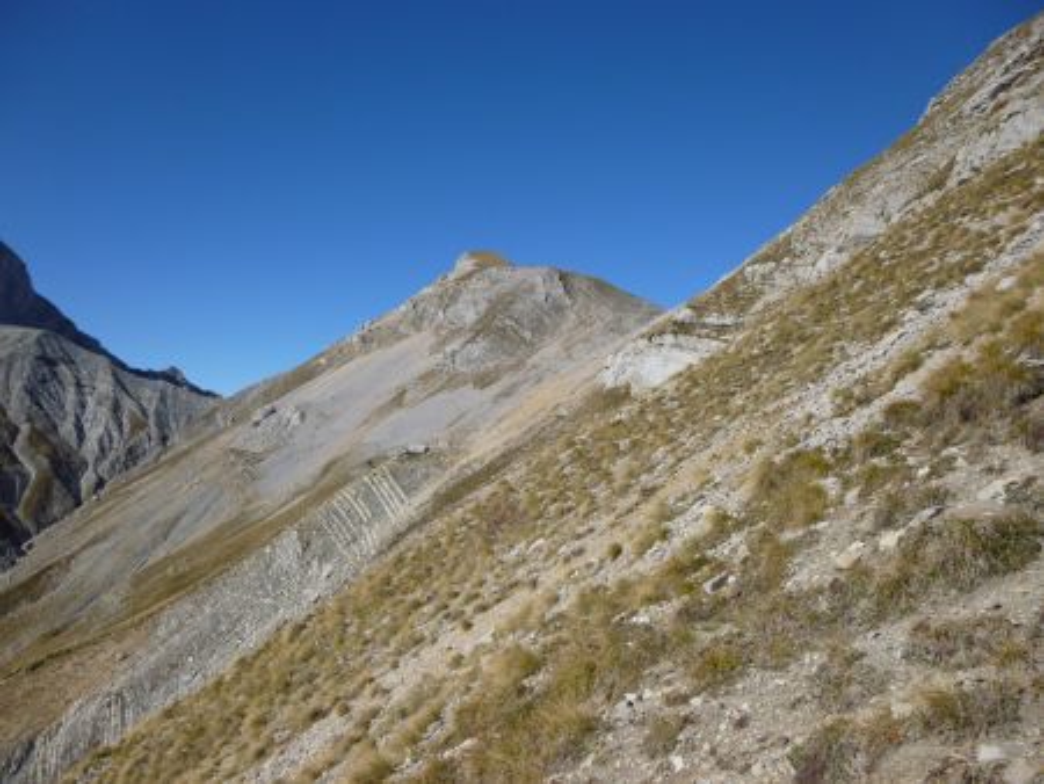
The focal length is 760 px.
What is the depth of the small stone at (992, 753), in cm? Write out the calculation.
Edge pixels: (975, 754), (1006, 754)
Actual size ≈ 31.9 cm
Size in pixels = 1006 - 975 = 31 px
Distance = focal length · actual size / size in pixels = 760 · 31.9 / 31 = 782.1 cm
